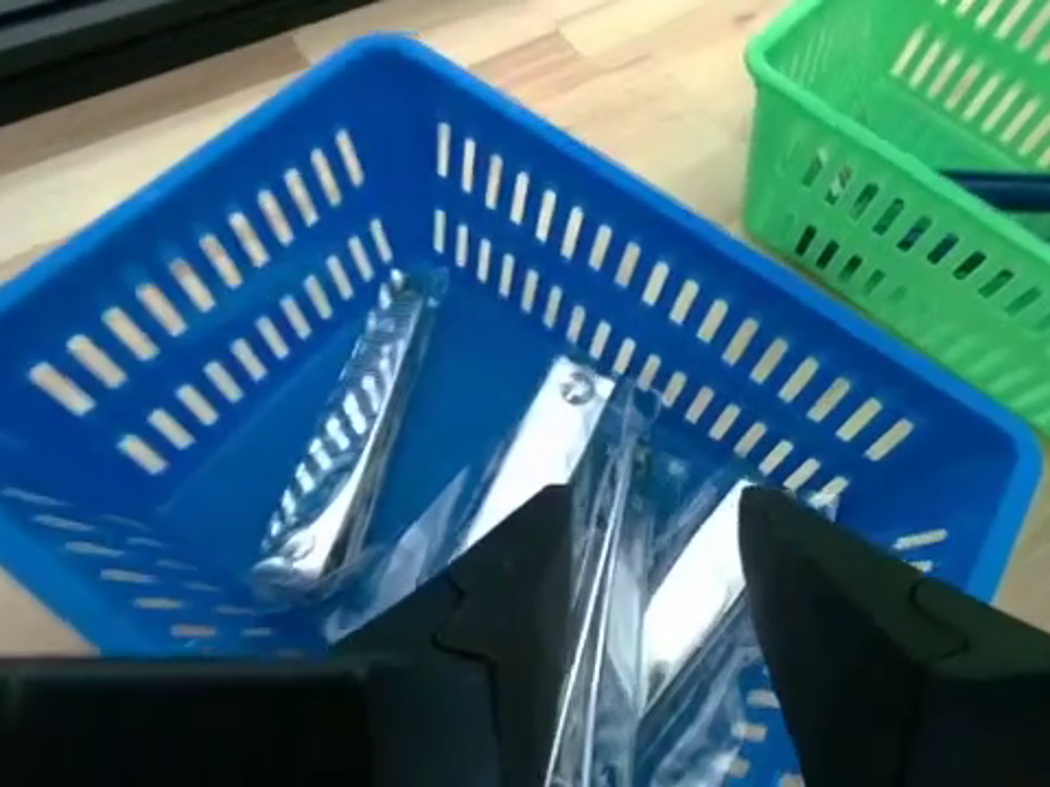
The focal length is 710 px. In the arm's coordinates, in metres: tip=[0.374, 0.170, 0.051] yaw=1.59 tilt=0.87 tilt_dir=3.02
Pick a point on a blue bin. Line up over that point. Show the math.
Blue bin: at (106, 403)
Where the gripper would land: (619, 585)
Error right in the picture: about -0.098 m
Error up in the picture: about 0.026 m
Picture right, in the arm's axes = (cos(yaw), sin(yaw)) = (cos(1.59), sin(1.59)) = (-0.019, 1.000)
Picture up, in the arm's axes = (-sin(yaw), cos(yaw)) = (-1.000, -0.019)
Move = error right * picture right + error up * picture up = -0.098 * (-0.019, 1.000) + 0.026 * (-1.000, -0.019) = (-0.024, -0.098) m
Target = tip + move = (0.374, 0.170) + (-0.024, -0.098) = (0.350, 0.072) m
Distance to move = sqrt((-0.024)^2 + (-0.098)^2) = 0.101 m
Lined up before the move (within 0.02 m)? 0.101 >= 0.02, so no
